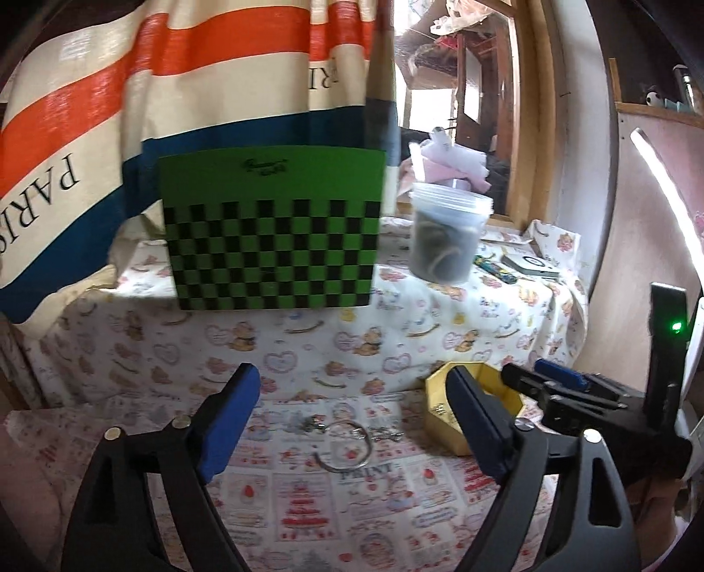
Prompt: In this picture, how far from the camera is the spot at pixel (306, 444) (meters)?
Response: 0.244

Prompt: Identify whichever of the spot at pixel (315, 405) and the spot at pixel (278, 118) lies farther from the camera.
Response: spot at pixel (315, 405)

Prompt: In this photo, does the spot at pixel (387, 431) lie less than 0.4 meters from the point the shot was taken from?
Response: yep

